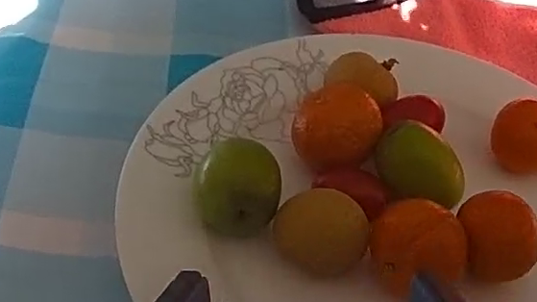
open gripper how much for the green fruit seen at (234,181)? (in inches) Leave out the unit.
1.1
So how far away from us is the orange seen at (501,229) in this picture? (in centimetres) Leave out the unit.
22.4
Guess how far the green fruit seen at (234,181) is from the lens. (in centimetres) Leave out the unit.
22.9
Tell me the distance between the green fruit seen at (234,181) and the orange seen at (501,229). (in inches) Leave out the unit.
3.4
